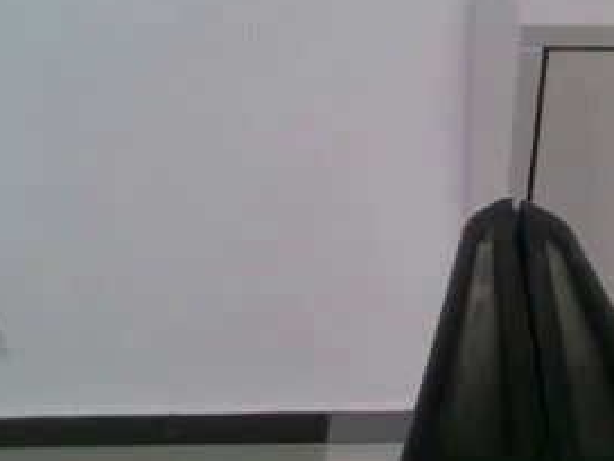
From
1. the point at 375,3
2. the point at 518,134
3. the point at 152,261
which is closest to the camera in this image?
the point at 518,134

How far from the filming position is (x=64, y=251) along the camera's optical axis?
727 millimetres

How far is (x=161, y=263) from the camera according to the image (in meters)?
0.724

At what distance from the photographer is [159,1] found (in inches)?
21.80

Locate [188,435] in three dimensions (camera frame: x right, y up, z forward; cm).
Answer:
(-13.6, -24.2, 90.6)

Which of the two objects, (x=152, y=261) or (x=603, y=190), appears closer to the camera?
(x=603, y=190)

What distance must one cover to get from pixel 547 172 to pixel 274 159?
1.200ft

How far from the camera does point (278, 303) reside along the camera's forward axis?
747 millimetres

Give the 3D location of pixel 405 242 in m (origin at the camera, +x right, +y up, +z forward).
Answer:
(0.090, -0.011, 0.672)

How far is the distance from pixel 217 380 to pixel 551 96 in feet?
2.114

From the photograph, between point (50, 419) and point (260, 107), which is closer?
point (260, 107)

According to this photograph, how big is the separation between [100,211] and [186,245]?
0.251ft

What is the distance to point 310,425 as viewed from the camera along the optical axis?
88.3 cm

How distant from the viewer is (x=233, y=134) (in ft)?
2.034

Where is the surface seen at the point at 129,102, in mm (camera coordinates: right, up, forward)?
(-133, 98, 613)

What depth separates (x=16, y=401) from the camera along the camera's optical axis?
0.892m

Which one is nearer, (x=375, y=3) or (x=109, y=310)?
(x=375, y=3)

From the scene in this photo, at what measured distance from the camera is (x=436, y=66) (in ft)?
1.817

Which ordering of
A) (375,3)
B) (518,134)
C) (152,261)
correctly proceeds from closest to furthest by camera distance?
(518,134) → (375,3) → (152,261)

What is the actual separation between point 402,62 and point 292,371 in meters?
0.396

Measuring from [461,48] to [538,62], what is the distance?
298 millimetres

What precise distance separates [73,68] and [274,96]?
5.79 inches

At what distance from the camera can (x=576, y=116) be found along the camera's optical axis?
0.267m
